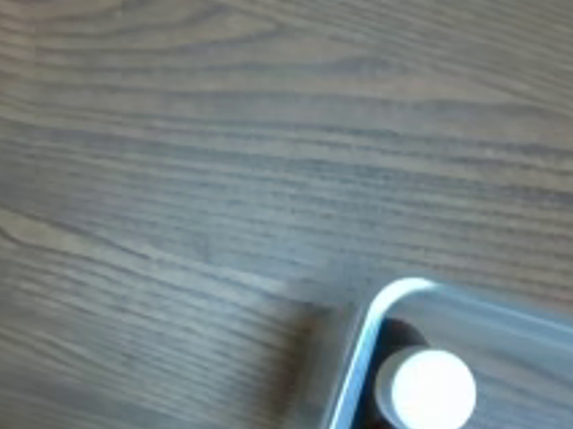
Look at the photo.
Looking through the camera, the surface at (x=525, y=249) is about 0.447 metres away.
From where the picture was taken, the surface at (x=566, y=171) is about 0.456 metres away.
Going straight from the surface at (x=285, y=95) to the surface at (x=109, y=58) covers 0.085 metres.
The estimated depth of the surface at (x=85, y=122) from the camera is 0.402 metres.
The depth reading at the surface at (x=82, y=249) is 0.395 metres.
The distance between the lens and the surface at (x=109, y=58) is 0.408 metres.
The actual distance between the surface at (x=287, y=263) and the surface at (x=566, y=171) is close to 0.144 metres.
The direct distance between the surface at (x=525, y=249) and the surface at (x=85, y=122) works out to 0.218 metres.
